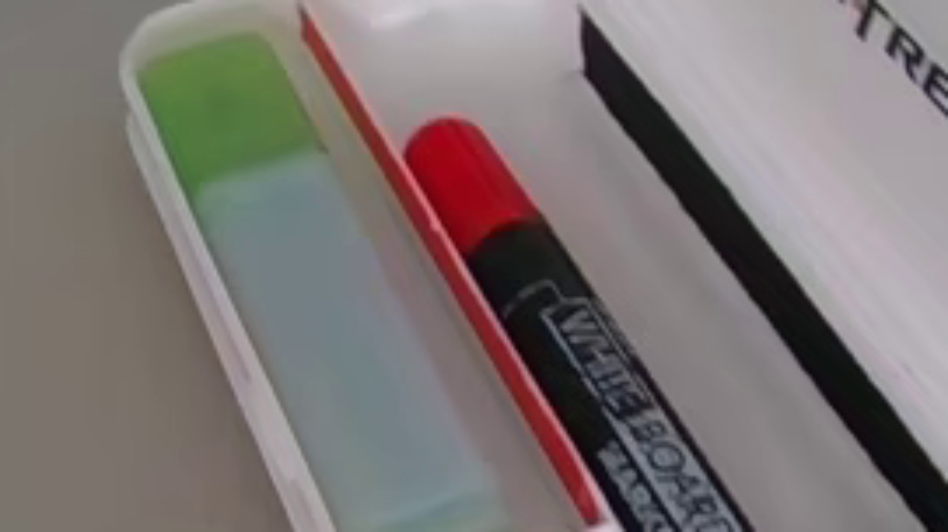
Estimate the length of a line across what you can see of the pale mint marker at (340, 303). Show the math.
Physical size ~ 2.3 cm
Opposite edges: (257, 343), (387, 282)
Size in pixels = sqrt((387 - 257)**2 + (343 - 282)**2) = 144 px
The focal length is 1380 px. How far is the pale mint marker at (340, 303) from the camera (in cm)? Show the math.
Depth = focal length * physical size / size in pixels = 1380 * 2.3 / 144 = 22.0 cm
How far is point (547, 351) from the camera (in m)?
0.214
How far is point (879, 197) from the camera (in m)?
0.203
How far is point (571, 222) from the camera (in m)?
0.251
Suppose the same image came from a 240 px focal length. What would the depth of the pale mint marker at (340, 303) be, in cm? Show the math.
Depth = focal length * physical size / size in pixels = 240 * 2.3 / 144 = 3.8 cm
